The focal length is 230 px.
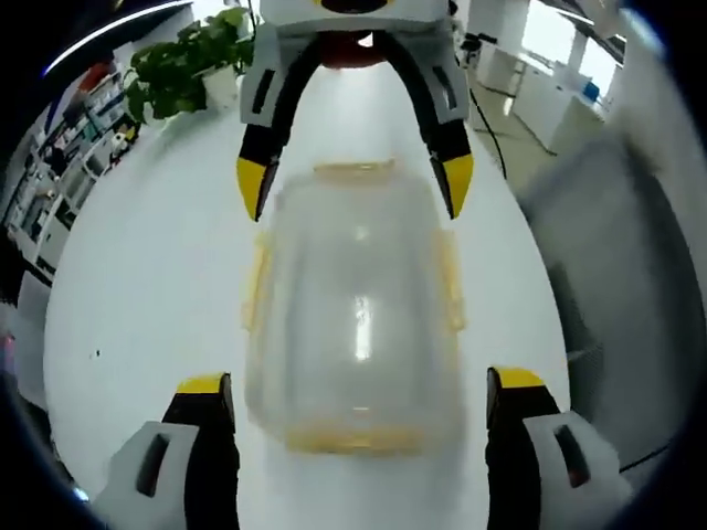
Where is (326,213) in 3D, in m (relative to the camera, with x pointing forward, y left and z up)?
(0.234, 0.034, 0.053)

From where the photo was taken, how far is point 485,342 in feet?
0.563

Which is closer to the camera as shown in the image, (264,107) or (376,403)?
(264,107)

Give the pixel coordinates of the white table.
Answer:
(144, 276)

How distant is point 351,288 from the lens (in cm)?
19.7

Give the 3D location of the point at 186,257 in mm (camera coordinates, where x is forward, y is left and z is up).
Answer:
(215, 198, 9)

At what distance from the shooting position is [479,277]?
0.199m

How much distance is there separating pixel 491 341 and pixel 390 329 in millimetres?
91

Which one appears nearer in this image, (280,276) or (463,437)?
(463,437)

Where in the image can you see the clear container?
(351, 319)

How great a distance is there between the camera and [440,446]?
0.134 meters

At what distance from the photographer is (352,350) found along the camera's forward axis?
17.3 cm

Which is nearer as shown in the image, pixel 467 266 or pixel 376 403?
pixel 376 403

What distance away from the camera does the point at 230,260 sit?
212 mm

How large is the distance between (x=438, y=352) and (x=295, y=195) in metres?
0.213

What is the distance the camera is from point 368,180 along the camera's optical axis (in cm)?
25.6

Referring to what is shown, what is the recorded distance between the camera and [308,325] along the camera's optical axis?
183mm

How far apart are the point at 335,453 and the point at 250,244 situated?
0.206 meters

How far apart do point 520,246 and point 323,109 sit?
377 millimetres
